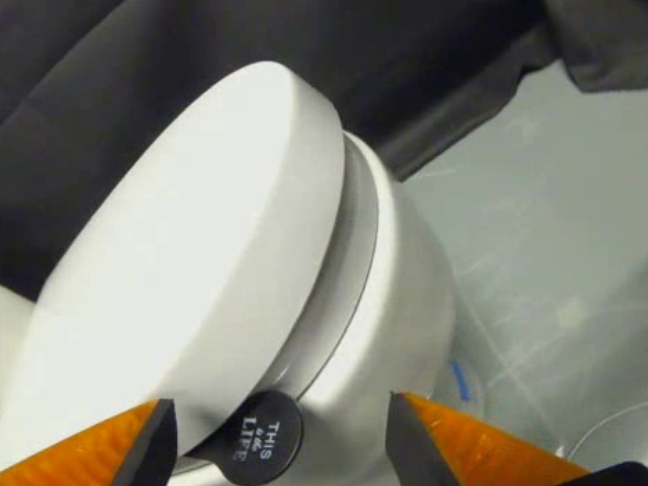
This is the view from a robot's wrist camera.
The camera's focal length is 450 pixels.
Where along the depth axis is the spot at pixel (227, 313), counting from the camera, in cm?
About 15.1 cm.
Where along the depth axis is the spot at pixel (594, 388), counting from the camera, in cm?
About 41.8 cm.
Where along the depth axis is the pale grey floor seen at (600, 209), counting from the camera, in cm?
About 54.1 cm.
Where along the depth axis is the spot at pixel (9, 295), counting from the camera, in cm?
About 45.6 cm.
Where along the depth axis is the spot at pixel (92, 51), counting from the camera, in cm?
About 55.7 cm.
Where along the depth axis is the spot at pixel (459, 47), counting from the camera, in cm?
About 74.6 cm.
